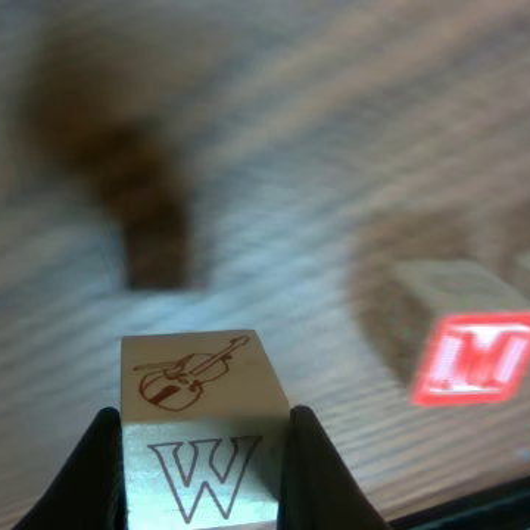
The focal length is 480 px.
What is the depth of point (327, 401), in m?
0.167
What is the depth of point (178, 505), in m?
0.085
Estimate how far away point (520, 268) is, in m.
0.144
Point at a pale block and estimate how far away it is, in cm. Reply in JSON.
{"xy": [467, 329], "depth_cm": 12.0}
